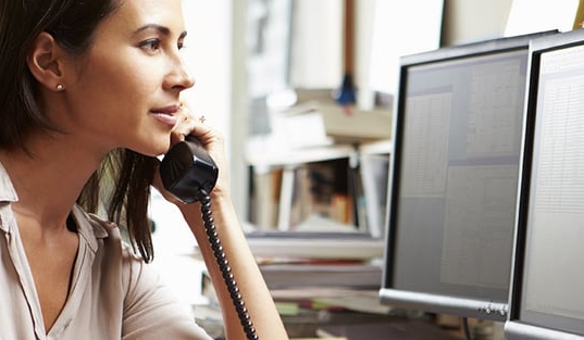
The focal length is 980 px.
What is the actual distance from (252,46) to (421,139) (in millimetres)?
1764

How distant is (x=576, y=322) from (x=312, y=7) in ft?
6.81

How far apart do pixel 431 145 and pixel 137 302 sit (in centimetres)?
55

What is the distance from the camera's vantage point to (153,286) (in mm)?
1392

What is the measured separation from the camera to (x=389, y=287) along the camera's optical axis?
166 centimetres

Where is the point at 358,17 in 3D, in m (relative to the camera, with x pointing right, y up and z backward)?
(0.20, 0.45, -2.92)

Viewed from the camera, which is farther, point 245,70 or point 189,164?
point 245,70

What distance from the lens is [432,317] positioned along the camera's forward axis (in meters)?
2.04

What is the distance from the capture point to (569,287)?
1.23 meters

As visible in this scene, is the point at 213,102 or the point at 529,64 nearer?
the point at 529,64

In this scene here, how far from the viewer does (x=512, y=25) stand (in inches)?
79.9

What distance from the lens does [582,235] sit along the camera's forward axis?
47.6 inches

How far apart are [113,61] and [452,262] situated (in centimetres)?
63

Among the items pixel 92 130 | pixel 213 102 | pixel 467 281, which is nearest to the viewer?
pixel 92 130

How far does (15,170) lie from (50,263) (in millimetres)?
134

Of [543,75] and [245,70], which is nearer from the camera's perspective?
[543,75]

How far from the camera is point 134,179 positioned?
4.80 ft

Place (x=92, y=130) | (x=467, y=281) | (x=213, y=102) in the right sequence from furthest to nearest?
(x=213, y=102)
(x=467, y=281)
(x=92, y=130)

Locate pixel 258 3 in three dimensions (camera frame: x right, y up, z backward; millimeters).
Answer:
(-114, 560, -3314)

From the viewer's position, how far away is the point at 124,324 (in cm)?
135

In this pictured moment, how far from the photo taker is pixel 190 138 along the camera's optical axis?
145 cm

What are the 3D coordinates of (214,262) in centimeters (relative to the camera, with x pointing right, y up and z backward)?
(-11, -13, -137)

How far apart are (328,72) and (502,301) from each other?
1689 mm
